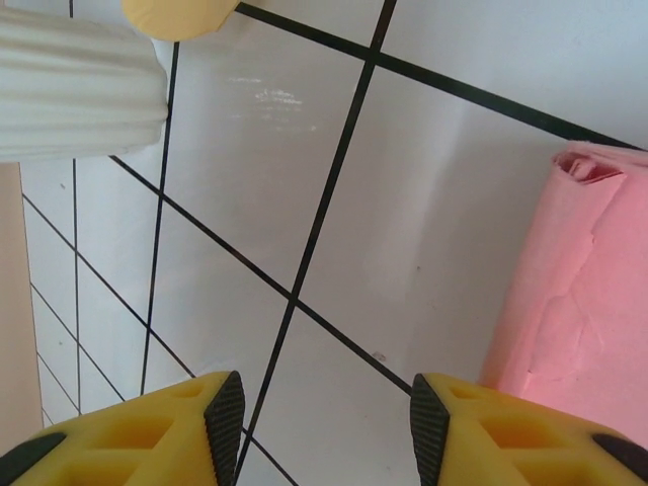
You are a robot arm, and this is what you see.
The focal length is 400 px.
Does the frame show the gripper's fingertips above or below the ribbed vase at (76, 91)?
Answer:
below
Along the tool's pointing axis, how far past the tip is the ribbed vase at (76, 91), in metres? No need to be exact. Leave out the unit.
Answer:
0.10
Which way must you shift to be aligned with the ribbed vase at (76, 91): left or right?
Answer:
left
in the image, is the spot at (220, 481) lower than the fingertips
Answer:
yes
